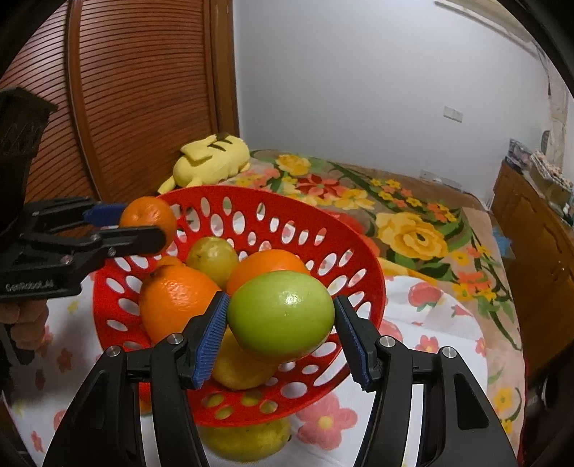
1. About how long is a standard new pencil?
About 19 cm
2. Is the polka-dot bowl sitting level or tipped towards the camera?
Tipped towards the camera
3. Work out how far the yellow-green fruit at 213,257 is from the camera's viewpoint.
8.1 inches
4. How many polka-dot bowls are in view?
One
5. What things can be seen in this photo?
Round fruits, a red bowl with white dots, floral fabric, black gripper parts
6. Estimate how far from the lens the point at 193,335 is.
3.0 inches
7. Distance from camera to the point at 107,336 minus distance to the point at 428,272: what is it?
-19.4 inches
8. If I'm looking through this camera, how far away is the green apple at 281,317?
3.7 inches
